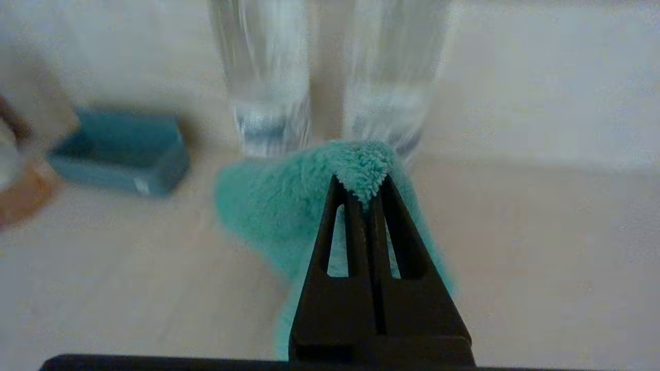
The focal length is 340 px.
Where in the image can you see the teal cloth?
(289, 206)

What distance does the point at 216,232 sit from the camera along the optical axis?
0.321m

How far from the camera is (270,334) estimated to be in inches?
10.06

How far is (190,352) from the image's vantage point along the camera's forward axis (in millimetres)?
249

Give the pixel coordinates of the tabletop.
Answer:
(541, 247)

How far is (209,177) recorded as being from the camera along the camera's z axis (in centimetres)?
36.5

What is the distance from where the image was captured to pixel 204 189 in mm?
356
